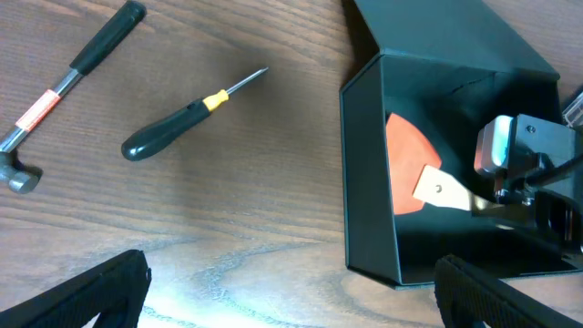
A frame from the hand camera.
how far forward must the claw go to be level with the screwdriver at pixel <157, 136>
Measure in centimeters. 15.7 centimeters ahead.
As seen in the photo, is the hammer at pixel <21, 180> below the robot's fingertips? No.
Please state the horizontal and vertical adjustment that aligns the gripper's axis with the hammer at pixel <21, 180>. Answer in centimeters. It's 20.1 centimeters left and 3.4 centimeters down in the gripper's frame.
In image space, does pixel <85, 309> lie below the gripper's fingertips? Yes.
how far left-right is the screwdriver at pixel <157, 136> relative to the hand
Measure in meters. Should be 0.112 meters left.
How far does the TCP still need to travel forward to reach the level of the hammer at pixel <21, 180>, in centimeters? It's 11.8 centimeters.
